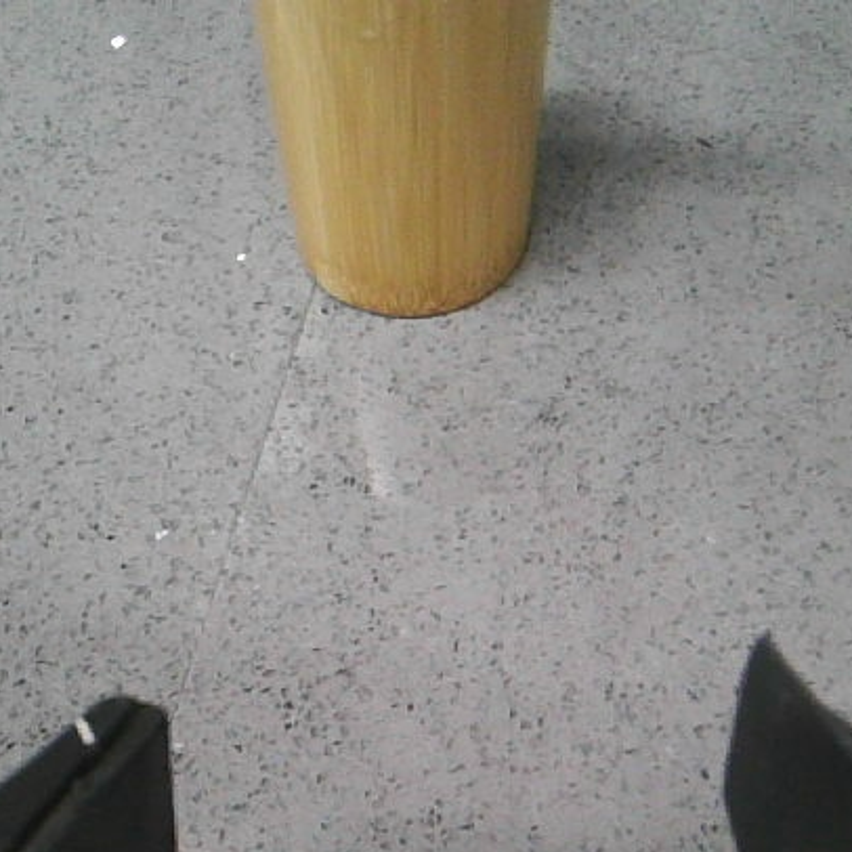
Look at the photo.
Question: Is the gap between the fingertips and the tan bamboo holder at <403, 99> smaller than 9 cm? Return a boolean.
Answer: False

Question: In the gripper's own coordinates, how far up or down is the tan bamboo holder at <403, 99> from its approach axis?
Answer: 6.9 cm up

